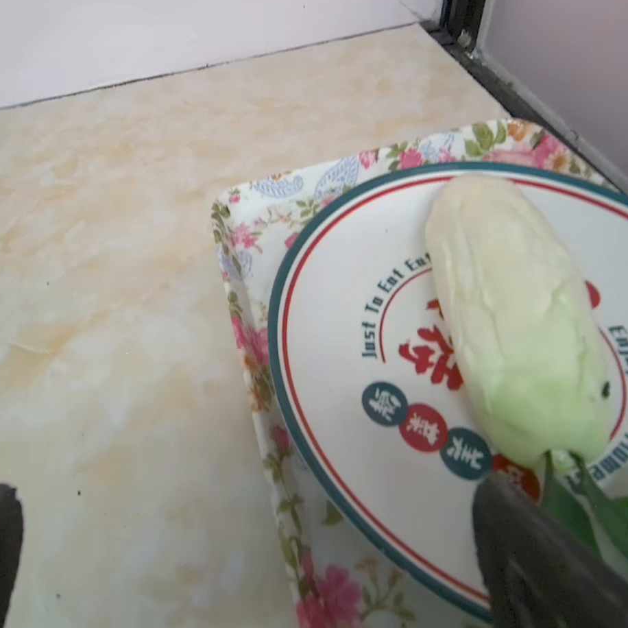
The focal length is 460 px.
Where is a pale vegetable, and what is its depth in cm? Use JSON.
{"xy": [518, 334], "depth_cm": 17.3}
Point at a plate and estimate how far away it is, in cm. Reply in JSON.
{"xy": [318, 254], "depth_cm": 24.3}
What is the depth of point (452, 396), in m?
0.195
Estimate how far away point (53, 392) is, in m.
0.237
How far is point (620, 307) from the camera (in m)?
0.207
